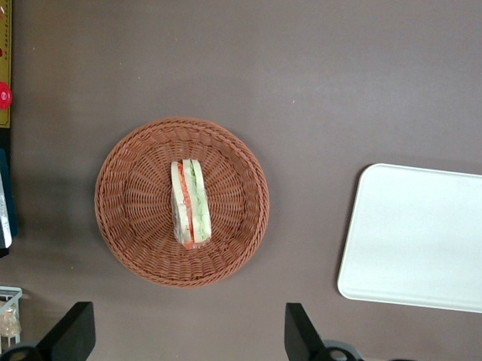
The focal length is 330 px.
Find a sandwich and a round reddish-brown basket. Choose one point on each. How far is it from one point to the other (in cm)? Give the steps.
Sandwich: pixel (190, 205), depth ≈ 50.7 cm
Round reddish-brown basket: pixel (131, 241), depth ≈ 58.9 cm
Gap in the image plane ≈ 13.1 cm
Depth gap = 58.9 − 50.7 = 8.2 cm
Straight-line distance = √(gap in the image plane² + depth gap²) = √(13.1² + 8.2²) = 15.5 cm
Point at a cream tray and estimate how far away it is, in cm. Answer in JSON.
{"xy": [416, 241], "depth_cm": 61.0}
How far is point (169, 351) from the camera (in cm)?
67.1
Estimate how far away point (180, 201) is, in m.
0.507
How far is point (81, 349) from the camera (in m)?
0.133
